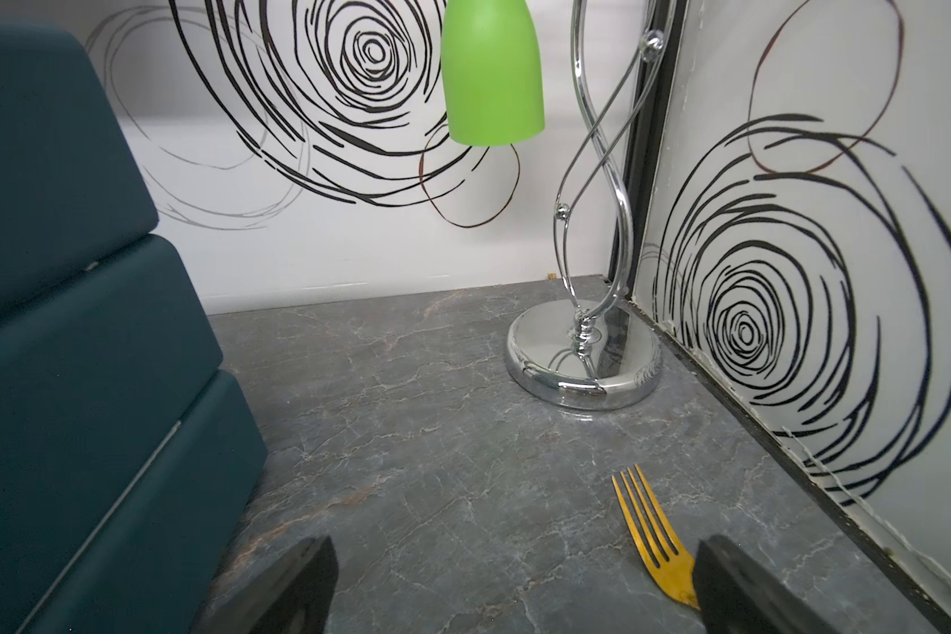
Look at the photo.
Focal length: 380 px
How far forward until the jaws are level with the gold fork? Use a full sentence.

Counting only the direction the gripper points, the gold fork is ahead of the jaw tips by 9.0 cm.

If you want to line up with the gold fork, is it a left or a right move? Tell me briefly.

The gold fork lies to the gripper's right.

